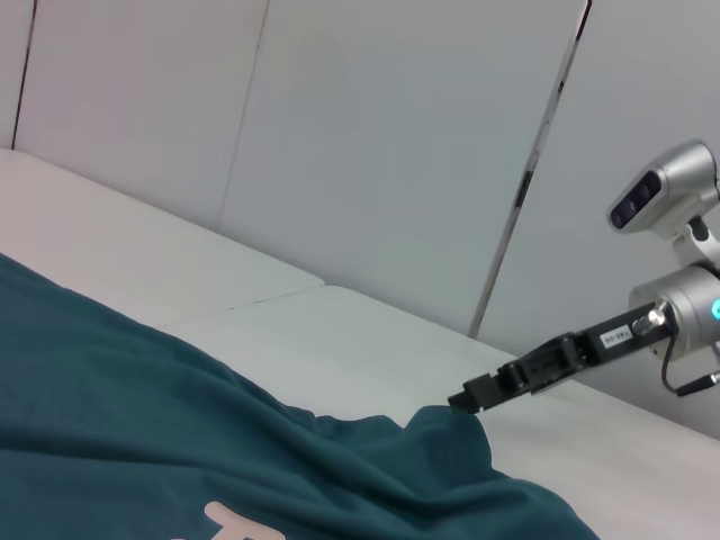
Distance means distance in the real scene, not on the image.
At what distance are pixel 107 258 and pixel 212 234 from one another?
0.240 m

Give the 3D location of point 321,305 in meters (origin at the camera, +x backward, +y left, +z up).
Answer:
(-0.776, 0.036, -0.035)

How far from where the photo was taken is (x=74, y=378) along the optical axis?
45.6 cm

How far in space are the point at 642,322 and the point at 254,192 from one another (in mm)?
580

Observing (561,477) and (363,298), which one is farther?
(363,298)

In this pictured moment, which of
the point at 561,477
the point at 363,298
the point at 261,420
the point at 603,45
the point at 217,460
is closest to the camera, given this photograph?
the point at 217,460

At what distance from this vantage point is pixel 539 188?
78.2 centimetres

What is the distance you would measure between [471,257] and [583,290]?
131 mm

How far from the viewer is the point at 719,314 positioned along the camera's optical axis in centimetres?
49.6

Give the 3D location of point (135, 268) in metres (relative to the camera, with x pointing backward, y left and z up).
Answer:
(-0.716, 0.226, 0.007)

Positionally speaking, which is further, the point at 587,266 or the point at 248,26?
the point at 248,26

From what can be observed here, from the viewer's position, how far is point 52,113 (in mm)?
1061

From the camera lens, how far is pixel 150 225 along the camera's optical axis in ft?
2.928

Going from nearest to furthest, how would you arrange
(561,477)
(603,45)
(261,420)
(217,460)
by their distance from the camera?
(217,460)
(261,420)
(561,477)
(603,45)

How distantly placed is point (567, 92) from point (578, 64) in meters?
0.031

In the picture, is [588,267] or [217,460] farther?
[588,267]

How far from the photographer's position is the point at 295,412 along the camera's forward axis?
481 millimetres

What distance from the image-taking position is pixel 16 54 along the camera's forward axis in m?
1.041

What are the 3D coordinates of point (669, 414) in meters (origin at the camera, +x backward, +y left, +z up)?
(-0.748, -0.343, -0.151)

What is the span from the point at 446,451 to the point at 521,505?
6.8 cm

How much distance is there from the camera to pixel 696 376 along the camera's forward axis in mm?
737

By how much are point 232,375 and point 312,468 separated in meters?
0.120

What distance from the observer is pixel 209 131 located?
0.956 m
